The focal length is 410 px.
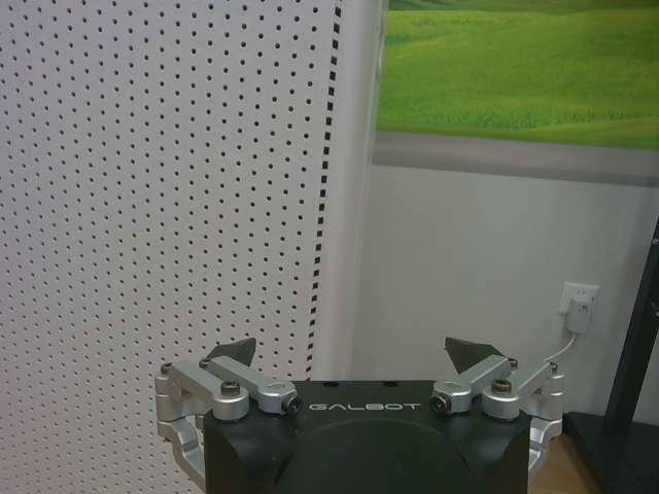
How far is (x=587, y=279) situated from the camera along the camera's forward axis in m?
1.011

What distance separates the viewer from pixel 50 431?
1.692 ft

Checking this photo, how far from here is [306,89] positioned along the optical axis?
1.232ft

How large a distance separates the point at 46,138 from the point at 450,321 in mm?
964

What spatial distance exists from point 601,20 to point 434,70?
370 mm

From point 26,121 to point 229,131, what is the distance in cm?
22.8

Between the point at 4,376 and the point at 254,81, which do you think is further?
the point at 4,376

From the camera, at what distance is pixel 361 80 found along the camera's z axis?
403mm

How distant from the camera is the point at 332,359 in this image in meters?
0.459

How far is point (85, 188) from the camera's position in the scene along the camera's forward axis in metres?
0.434

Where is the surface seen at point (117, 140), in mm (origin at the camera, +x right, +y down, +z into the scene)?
(-220, -115, 416)

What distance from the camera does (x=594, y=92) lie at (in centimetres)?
92.0

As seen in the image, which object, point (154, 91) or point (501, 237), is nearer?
point (154, 91)

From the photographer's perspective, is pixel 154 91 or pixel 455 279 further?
pixel 455 279

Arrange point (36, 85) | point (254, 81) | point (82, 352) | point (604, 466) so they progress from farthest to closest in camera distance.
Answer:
point (604, 466), point (82, 352), point (36, 85), point (254, 81)

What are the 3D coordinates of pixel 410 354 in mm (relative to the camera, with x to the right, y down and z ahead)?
(222, 288, 1129)

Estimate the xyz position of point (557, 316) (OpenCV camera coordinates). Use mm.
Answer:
(588, 169, 1043)

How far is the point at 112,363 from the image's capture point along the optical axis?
478 millimetres

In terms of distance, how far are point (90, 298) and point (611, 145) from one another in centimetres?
109.1

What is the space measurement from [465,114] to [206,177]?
760mm

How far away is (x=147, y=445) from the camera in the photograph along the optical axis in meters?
0.493

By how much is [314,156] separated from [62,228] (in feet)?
0.981

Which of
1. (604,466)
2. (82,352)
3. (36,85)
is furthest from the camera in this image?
(604,466)
